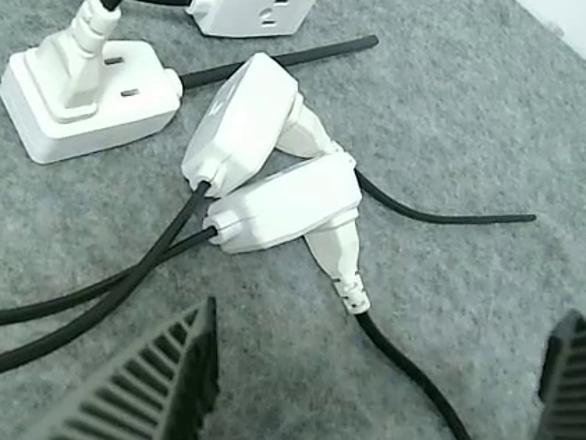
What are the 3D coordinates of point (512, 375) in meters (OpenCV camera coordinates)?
(0.096, 0.068, 0.276)

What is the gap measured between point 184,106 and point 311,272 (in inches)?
3.08

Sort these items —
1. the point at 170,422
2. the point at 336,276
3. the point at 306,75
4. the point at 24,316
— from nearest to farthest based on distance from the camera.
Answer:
the point at 170,422
the point at 24,316
the point at 336,276
the point at 306,75

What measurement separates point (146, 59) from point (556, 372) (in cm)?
16.1

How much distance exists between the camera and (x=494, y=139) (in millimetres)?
341

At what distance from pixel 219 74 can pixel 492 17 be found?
23.0 centimetres

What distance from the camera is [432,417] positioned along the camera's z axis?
0.242 m

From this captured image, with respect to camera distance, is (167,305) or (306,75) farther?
(306,75)

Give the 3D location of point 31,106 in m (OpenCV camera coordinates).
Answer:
(-0.075, -0.032, 0.179)

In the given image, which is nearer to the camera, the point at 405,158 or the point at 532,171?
the point at 405,158

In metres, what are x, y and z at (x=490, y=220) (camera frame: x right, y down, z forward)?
(0.096, 0.000, 0.308)

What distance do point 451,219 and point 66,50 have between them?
18.9 centimetres

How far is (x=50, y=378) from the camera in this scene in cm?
17.2

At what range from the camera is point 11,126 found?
0.192 metres

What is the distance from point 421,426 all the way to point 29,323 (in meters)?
0.145

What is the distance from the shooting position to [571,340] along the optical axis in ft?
0.343

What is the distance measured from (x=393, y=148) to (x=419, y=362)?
9.9cm

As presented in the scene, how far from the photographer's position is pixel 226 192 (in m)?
0.208

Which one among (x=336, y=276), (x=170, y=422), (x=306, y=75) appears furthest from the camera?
(x=306, y=75)

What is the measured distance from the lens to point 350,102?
0.942 ft

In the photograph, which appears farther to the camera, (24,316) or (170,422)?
(24,316)

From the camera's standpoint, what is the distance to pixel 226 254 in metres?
0.218

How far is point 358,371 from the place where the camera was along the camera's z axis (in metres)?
0.231
